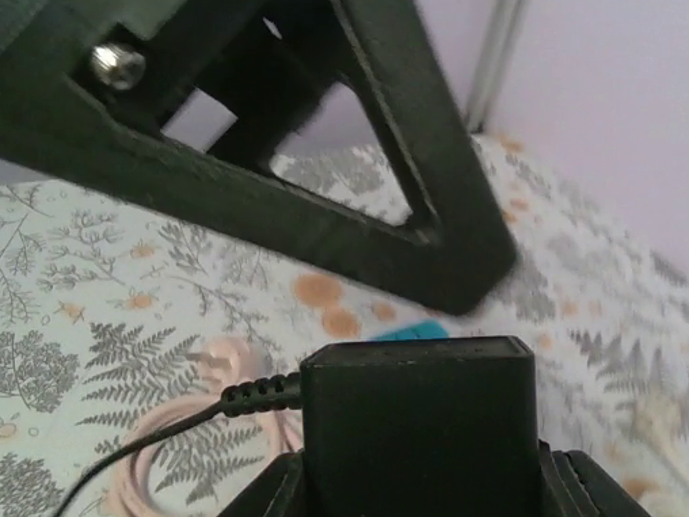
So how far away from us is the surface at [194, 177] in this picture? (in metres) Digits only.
0.087
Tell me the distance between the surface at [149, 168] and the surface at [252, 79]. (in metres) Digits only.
0.087
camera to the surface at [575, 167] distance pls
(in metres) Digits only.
0.682
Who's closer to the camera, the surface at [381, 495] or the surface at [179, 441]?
surface at [381, 495]
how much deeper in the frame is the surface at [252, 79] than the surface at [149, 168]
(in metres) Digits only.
0.080
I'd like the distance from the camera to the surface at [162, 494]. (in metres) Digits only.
0.334
